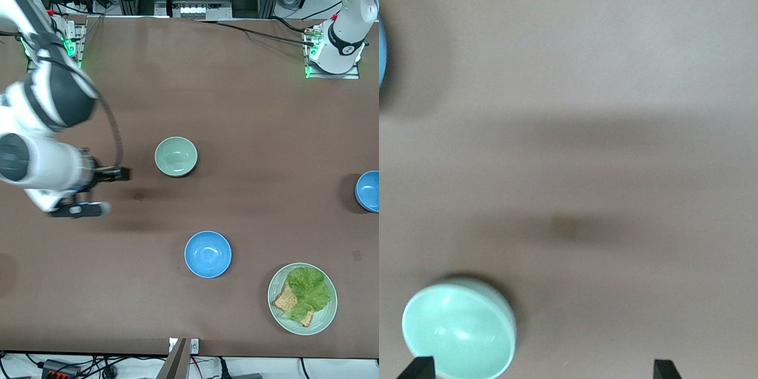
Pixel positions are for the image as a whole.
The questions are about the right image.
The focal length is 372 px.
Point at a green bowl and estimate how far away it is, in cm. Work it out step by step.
Pixel: (459, 330)
Endpoints: (418, 292), (507, 366)
Apparent size = √((507 - 418)² + (366 - 292)²) = 116 px
Physical size ≈ 13.3 cm
Depth = focal length × physical size / apparent size = 372 × 13.3 / 116 = 42.7 cm
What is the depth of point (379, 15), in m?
0.351
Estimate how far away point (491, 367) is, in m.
0.441
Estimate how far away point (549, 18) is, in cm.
33.3
